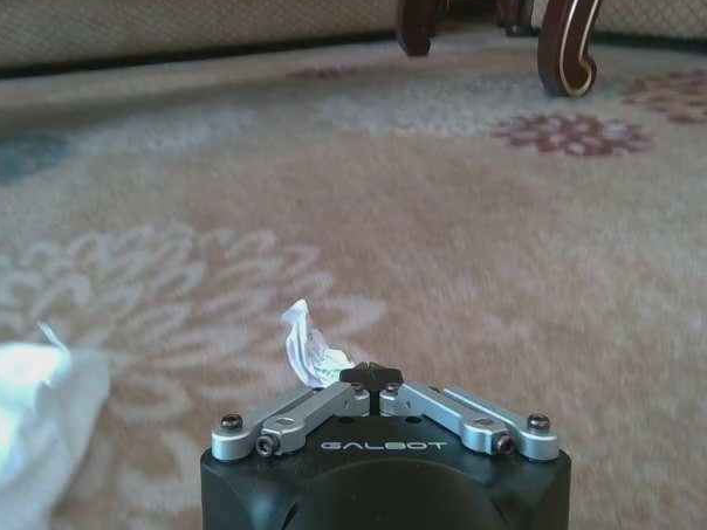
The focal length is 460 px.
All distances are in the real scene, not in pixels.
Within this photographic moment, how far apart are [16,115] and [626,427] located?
127.0cm

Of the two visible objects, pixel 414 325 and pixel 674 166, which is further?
pixel 674 166

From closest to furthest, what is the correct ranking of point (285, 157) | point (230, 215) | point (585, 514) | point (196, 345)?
point (585, 514) → point (196, 345) → point (230, 215) → point (285, 157)

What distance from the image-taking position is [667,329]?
0.931 feet

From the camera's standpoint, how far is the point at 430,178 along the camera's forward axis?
52.7 cm

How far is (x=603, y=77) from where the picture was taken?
963 mm

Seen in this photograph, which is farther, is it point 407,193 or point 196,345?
point 407,193

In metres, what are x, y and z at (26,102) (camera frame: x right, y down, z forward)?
(-0.837, -0.417, 1.152)

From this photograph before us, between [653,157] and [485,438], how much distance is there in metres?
0.55

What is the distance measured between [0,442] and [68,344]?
119mm

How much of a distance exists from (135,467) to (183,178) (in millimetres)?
431

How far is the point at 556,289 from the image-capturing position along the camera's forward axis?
32.7cm

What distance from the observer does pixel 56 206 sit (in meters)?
0.53

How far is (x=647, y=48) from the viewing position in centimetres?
125.5

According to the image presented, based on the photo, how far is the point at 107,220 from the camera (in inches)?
18.85

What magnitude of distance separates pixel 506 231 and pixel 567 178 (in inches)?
5.97

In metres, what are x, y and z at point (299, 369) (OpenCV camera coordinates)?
(-0.032, 0.060, 0.264)

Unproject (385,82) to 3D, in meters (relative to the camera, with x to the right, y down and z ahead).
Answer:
(0.074, -0.420, 1.057)

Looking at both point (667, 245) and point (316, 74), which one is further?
point (316, 74)

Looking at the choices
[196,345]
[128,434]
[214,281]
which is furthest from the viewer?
[214,281]

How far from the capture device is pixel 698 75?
36.04 inches

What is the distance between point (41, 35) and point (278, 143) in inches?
53.24

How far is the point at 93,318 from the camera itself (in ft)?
1.08
